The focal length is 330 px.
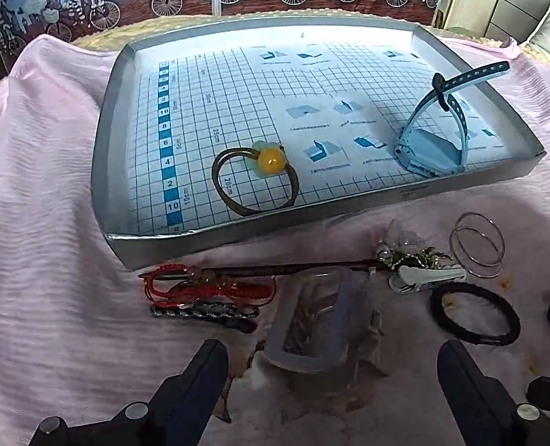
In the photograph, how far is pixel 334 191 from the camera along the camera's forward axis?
0.214 metres

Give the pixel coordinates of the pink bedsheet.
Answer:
(22,281)

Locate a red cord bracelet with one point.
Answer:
(199,284)

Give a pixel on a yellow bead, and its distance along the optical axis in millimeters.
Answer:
(272, 159), 202 millimeters

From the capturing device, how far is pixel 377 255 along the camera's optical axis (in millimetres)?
180

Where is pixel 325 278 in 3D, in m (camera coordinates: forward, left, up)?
(0.171, -0.026, -0.029)

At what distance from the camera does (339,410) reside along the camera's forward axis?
11.9 cm

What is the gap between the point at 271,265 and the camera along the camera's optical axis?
0.590 ft

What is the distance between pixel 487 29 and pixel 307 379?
1.475 meters

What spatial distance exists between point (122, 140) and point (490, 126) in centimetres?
33.8

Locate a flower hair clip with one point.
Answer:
[419,265]

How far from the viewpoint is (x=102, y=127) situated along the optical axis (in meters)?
0.207

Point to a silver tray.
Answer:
(111,121)

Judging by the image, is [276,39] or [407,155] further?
[276,39]

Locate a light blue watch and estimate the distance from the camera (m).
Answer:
[435, 137], 0.228 m

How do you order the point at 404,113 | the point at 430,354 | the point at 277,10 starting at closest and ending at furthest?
the point at 430,354, the point at 404,113, the point at 277,10

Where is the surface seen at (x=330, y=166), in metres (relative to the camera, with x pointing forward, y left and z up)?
(0.226, -0.038, 0.040)

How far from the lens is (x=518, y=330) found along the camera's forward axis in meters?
0.137

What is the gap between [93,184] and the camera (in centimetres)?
17.4

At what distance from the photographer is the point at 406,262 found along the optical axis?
0.566 ft

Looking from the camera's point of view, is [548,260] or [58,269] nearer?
[58,269]

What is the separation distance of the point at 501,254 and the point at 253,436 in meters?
0.198

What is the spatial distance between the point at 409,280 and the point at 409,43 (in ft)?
1.107
